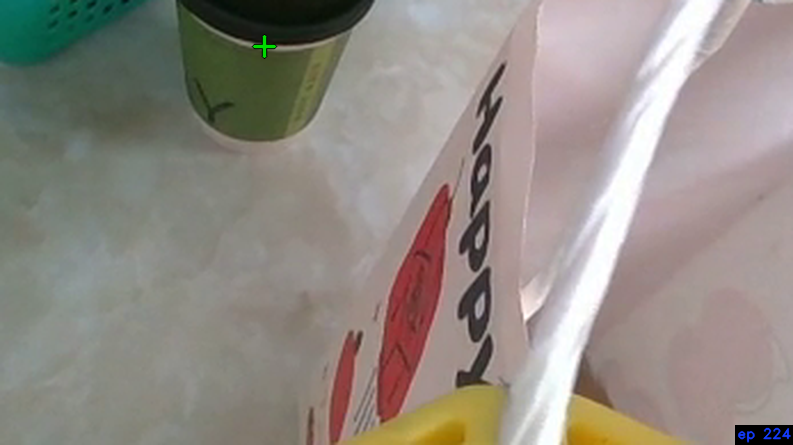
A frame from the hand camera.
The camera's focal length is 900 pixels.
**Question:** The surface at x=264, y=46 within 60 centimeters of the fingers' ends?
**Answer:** Yep

